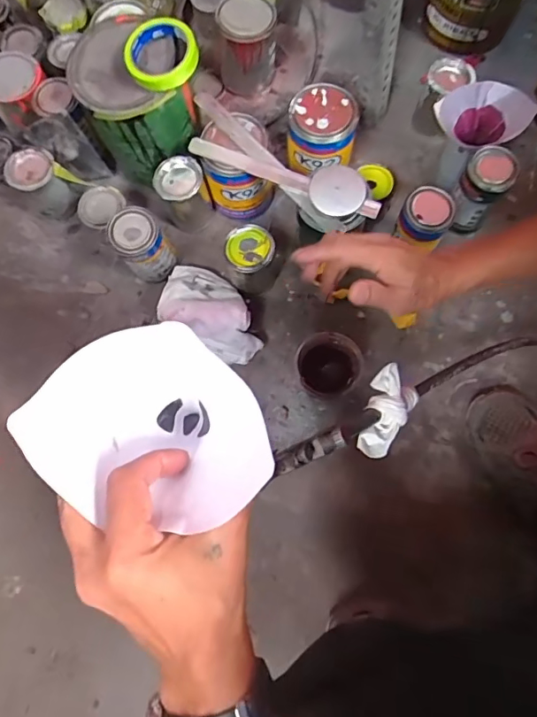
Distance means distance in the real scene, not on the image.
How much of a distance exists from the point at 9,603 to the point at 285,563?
391 millimetres

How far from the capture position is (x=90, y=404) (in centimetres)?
28.0

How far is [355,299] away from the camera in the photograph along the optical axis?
1.427ft

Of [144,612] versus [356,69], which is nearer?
[144,612]

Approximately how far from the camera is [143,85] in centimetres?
63.8

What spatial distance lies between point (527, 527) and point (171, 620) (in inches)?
23.35

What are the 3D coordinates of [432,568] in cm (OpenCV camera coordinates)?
(22.7, 29.1, 68.3)

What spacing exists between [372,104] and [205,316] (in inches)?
17.53

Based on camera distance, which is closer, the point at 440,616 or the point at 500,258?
the point at 500,258

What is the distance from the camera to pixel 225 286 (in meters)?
0.759

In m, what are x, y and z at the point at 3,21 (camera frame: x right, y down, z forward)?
(-0.448, -0.571, 0.825)

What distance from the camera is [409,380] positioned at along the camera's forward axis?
735 millimetres

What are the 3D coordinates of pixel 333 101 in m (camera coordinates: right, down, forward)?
(0.093, -0.370, 0.694)

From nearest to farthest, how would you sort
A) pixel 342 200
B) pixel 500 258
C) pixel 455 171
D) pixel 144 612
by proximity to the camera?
pixel 144 612 < pixel 500 258 < pixel 342 200 < pixel 455 171

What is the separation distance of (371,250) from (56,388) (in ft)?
0.971

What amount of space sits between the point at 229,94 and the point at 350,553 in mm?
762

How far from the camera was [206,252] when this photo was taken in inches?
32.35

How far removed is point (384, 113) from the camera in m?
0.799

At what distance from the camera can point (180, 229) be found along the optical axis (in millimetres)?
804

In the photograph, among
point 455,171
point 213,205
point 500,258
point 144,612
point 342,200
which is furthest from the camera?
point 213,205

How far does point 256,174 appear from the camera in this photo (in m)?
0.677

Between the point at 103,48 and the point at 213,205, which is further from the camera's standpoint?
the point at 213,205

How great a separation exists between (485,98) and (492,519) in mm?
586
